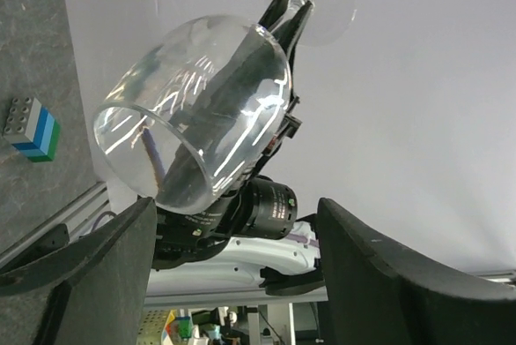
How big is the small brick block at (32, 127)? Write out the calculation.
True size ~ 8.0 cm
Opposite edges: (26, 156), (39, 102)
Size in the image = sqrt((39 - 26)**2 + (156 - 102)**2) = 56 px
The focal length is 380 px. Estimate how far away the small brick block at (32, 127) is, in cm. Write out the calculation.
Distance from the camera = focal length * true size / size in the image = 380 * 8.0 / 56 = 54.3 cm
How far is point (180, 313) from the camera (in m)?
1.139
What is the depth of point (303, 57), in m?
0.768
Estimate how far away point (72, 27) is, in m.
0.742
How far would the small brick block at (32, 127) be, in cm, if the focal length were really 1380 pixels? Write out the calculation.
Distance from the camera = focal length * true size / size in the image = 1380 * 8.0 / 56 = 197.1 cm
